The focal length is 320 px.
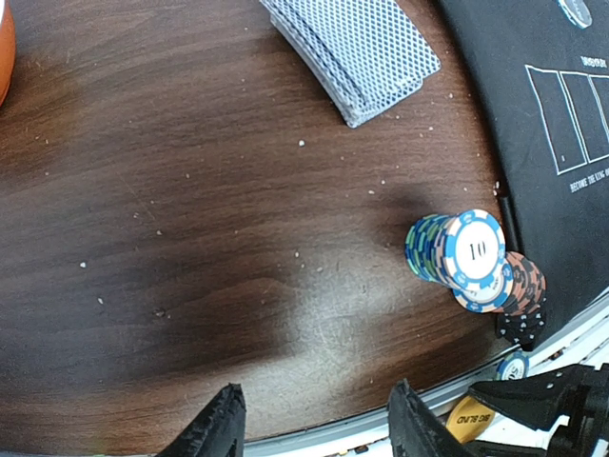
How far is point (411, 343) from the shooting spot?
0.611 ft

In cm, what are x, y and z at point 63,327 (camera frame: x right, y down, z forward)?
(-14.6, 5.2, 14.2)

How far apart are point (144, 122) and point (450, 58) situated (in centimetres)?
21.1

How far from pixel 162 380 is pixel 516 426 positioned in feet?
0.914

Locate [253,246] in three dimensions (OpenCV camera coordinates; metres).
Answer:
(-0.032, 0.004, 0.167)

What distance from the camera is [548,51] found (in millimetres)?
221

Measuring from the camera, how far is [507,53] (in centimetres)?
20.1

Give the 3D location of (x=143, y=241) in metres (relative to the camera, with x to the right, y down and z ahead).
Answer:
(-0.091, 0.002, 0.154)

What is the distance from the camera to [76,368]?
14.3 centimetres

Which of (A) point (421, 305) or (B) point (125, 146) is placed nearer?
(B) point (125, 146)

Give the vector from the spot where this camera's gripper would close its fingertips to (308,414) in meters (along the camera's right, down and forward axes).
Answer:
(-0.004, 0.054, 0.079)

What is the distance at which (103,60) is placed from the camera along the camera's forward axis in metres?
0.147

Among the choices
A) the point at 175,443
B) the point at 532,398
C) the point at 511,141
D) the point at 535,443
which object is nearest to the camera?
the point at 175,443

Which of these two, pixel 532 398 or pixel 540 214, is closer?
pixel 532 398

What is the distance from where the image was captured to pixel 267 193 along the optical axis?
16.9cm

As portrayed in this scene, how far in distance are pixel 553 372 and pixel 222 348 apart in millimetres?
209

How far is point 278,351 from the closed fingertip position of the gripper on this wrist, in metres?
0.079

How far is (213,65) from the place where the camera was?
16.2cm

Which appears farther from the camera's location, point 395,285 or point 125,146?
point 395,285

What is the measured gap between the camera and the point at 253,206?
167mm

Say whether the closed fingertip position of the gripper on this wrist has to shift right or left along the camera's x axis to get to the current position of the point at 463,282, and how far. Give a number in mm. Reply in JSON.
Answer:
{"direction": "right", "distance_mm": 71}

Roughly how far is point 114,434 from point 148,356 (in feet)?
0.213

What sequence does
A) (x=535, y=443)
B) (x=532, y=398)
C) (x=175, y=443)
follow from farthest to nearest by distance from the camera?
(x=535, y=443), (x=532, y=398), (x=175, y=443)

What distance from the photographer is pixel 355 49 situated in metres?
0.152

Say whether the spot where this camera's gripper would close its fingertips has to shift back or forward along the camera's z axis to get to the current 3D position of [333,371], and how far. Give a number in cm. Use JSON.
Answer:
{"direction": "forward", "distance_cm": 8.2}

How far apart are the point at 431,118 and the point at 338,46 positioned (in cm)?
8.1

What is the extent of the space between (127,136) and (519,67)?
11.59 inches
